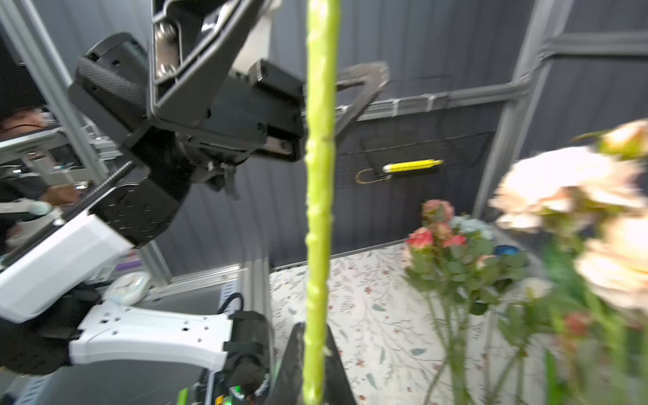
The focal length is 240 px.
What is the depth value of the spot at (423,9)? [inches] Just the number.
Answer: 20.1
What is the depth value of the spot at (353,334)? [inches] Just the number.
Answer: 20.5
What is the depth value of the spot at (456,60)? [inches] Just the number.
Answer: 22.8
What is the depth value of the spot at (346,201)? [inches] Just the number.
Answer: 27.3
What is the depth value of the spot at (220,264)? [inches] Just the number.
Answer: 27.5
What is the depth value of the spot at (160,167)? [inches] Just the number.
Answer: 8.6
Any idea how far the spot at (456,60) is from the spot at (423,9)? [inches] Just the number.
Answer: 5.5
